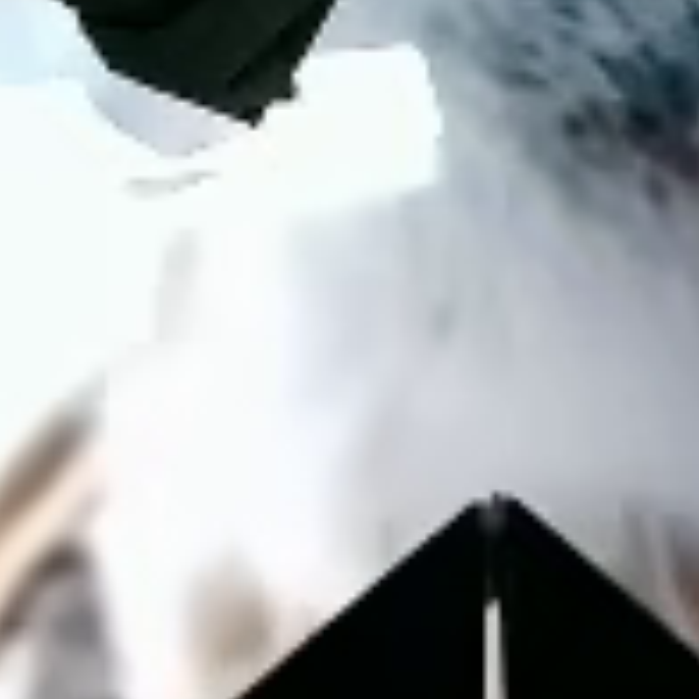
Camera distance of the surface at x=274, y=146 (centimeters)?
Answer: 55.5
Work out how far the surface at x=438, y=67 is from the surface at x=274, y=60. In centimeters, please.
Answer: 6.3
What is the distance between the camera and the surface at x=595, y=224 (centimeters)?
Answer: 58.8
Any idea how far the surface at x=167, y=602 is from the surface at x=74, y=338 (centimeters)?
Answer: 8.3
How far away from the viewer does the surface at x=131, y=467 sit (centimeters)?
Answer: 51.3
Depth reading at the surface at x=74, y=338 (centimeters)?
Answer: 51.6
